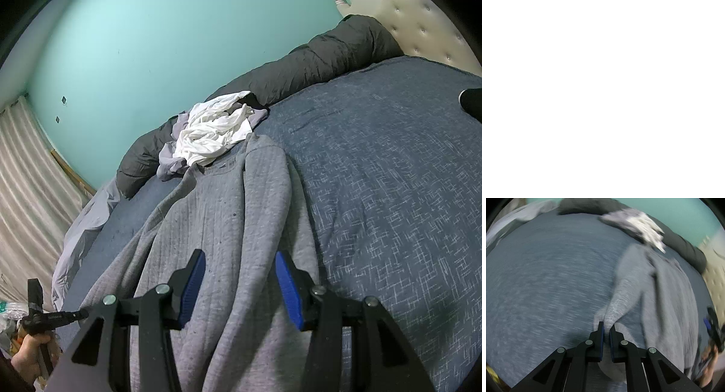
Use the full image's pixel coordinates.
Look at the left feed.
Operator: If you measured straight from pixel 164,160 to the pale lilac-grey cloth seen at 167,161 with a ruler, what would you get in cm?
Robot: 2.6cm.
Operator: How far from the camera would you say the crumpled white garment seen at 214,132 is?
[A] 121.5cm
[B] 60.4cm
[C] 85.7cm
[D] 172.4cm
Robot: [B]
Operator: Tell me if pixel 164,160 is beyond 100cm from the camera.
[A] No
[B] Yes
Robot: [A]
Operator: Does the camera see the dark rolled duvet seen at 316,69 from a shorter distance than the teal wall seen at 150,60?
[A] No
[B] Yes
Robot: [B]
Operator: Does the blue-grey bedspread seen at 391,196 or pixel 354,70 sit farther from the camera?
[A] pixel 354,70
[B] the blue-grey bedspread seen at 391,196
Robot: [A]
Operator: How far off is the pale lilac-grey cloth seen at 167,161 from whoever took this picture?
[A] 35.2cm
[B] 109.9cm
[C] 62.2cm
Robot: [C]
